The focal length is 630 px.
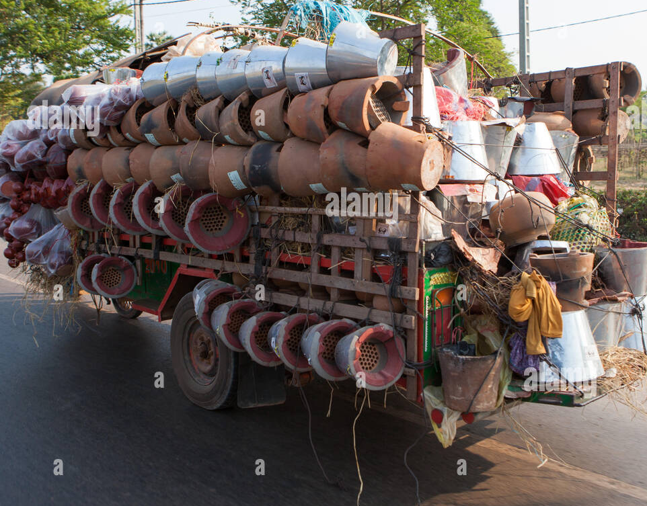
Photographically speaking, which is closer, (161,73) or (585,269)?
(585,269)

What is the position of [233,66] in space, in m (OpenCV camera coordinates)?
(-0.60, -1.25, 4.21)

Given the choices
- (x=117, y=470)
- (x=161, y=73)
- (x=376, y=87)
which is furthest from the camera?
(x=161, y=73)

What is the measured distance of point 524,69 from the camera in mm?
12667

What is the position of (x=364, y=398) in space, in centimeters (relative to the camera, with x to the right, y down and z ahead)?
(32, 112, 485)

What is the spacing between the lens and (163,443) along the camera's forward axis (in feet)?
14.5

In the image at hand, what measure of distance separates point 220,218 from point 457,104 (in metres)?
1.83

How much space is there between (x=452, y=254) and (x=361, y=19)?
2.92 metres

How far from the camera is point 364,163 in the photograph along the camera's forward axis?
3281mm

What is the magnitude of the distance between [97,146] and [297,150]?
2.77m

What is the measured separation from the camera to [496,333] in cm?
344

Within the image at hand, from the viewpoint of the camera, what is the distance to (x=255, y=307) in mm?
4273

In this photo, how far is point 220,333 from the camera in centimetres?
428

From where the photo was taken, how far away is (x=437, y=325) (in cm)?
344

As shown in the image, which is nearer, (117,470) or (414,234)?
(414,234)

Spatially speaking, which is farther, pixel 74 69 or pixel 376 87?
pixel 74 69

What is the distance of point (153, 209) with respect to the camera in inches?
198

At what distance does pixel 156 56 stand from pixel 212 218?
2.91 metres

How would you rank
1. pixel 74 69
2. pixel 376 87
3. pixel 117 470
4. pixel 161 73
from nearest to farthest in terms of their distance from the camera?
1. pixel 376 87
2. pixel 117 470
3. pixel 161 73
4. pixel 74 69

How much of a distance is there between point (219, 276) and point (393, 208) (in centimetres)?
182

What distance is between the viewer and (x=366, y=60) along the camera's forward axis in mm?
3353

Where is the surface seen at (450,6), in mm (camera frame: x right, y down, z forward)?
(3531, -6877, 17099)

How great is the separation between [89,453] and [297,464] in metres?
1.39
